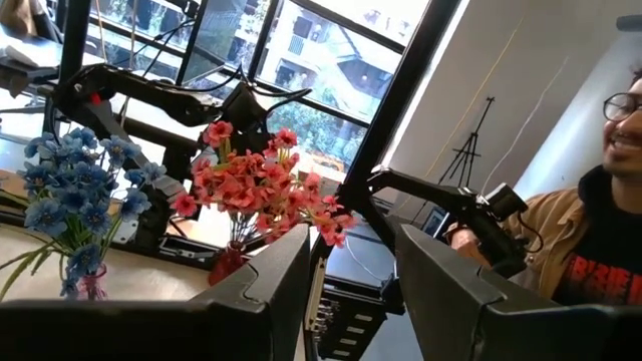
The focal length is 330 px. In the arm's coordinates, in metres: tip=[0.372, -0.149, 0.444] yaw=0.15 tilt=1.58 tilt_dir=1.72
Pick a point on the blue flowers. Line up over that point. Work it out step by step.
Blue flowers: pixel (81, 191)
Spot straight below the gripper: below the image
Offset right in the image: about -0.222 m
Offset up in the image: about 0.229 m
Image right, in the arm's axes = (cos(yaw), sin(yaw)) = (cos(0.15), sin(0.15)) = (0.989, 0.149)
Image up, in the arm's axes = (-sin(yaw), cos(yaw)) = (-0.149, 0.989)
Move = offset right * image right + offset up * image up = -0.222 * (0.989, 0.149) + 0.229 * (-0.149, 0.989) = (-0.254, 0.193) m
Goal = tip + move = (0.372, -0.149) + (-0.254, 0.193) = (0.118, 0.044) m
Distance to move = sqrt((-0.254)^2 + 0.193^2) = 0.319 m
Already lined up (within 0.02 m)? 0.319 >= 0.02, so no
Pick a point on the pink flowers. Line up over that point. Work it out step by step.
Pink flowers: pixel (255, 186)
Spot straight below the gripper: below the image
Offset right in the image: about -0.059 m
Offset up in the image: about 0.349 m
Image right, in the arm's axes = (cos(yaw), sin(yaw)) = (cos(0.15), sin(0.15)) = (0.989, 0.149)
Image up, in the arm's axes = (-sin(yaw), cos(yaw)) = (-0.149, 0.989)
Move = offset right * image right + offset up * image up = -0.059 * (0.989, 0.149) + 0.349 * (-0.149, 0.989) = (-0.110, 0.336) m
Goal = tip + move = (0.372, -0.149) + (-0.110, 0.336) = (0.262, 0.187) m
Distance to move = sqrt((-0.110)^2 + 0.336^2) = 0.354 m
Already lined up (within 0.02 m)? 0.354 >= 0.02, so no
